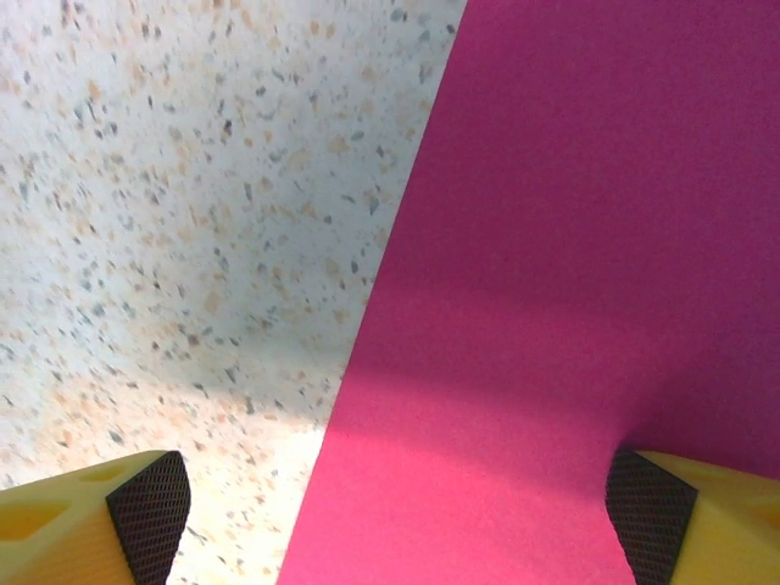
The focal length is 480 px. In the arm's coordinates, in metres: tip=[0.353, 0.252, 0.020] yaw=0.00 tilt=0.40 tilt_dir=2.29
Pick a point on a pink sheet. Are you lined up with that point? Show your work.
Pink sheet: at (575, 299)
Spot straight below the gripper: (413, 447)
Gap right in the image: about 0.032 m
Gap up in the image: about 0.034 m
Image right, in the arm's axes = (cos(yaw), sin(yaw)) = (cos(0.00), sin(0.00)) = (1.000, 0.000)
Image up, in the arm's axes = (-sin(yaw), cos(yaw)) = (0.000, 1.000)
Move = gap right * image right + gap up * image up = 0.032 * (1.000, 0.000) + 0.034 * (0.000, 1.000) = (0.032, 0.034) m
New position = tip + move = (0.353, 0.252) + (0.032, 0.034) = (0.385, 0.286) m
Length of the move = sqrt(0.032^2 + 0.034^2) = 0.047 m
Lined up (within 0.02 m)? 0.047 >= 0.02, so no
